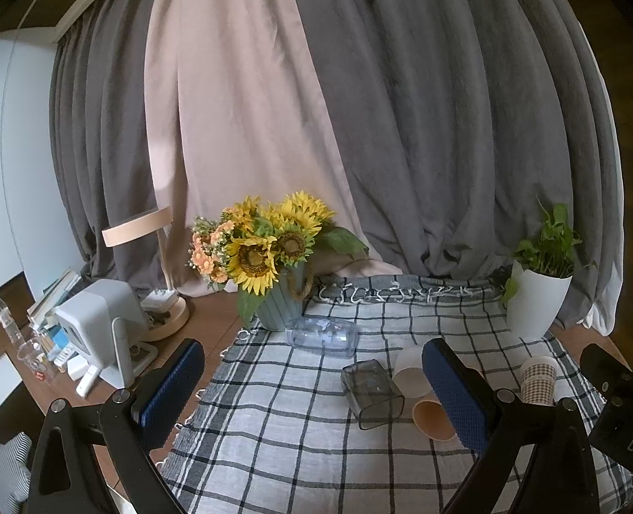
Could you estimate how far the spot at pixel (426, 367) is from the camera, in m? Around 0.098 m
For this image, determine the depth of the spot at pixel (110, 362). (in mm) Around 350 mm
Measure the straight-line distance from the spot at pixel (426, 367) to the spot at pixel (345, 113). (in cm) Around 54.1 cm
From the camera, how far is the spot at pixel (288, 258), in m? Around 0.406 m
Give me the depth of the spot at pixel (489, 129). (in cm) Around 38.5 cm
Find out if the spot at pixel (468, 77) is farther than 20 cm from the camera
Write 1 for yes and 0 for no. 1
